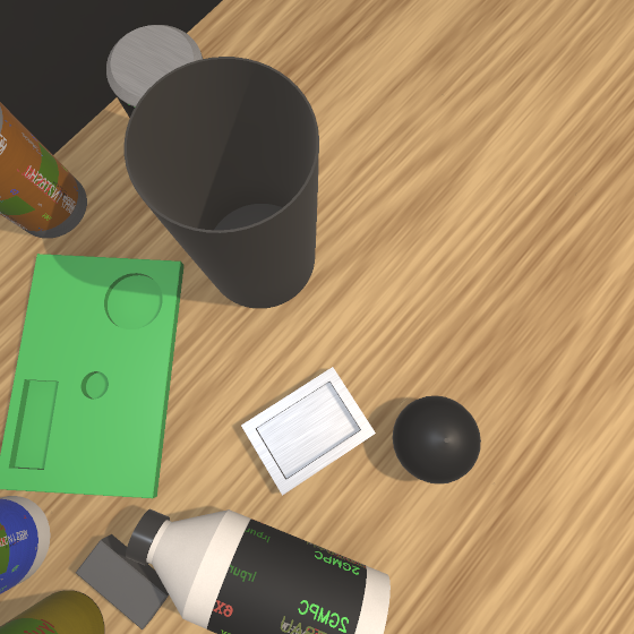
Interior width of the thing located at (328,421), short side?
4 centimetres.
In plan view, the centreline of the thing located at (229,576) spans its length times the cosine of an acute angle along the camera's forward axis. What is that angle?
68°.
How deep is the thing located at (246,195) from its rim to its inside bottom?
15 centimetres.
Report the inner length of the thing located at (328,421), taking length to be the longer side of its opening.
6 centimetres.
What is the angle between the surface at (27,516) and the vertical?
0°.
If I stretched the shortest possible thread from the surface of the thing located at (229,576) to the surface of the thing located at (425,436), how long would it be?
6 centimetres.
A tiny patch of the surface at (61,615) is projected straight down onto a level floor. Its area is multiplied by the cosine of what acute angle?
90°.
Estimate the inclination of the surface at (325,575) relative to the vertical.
42°.
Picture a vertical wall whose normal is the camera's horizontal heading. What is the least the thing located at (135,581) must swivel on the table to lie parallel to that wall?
36°.
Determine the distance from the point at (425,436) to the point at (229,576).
14 centimetres.
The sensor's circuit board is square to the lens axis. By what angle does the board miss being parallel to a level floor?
12°.
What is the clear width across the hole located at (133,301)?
4 centimetres.
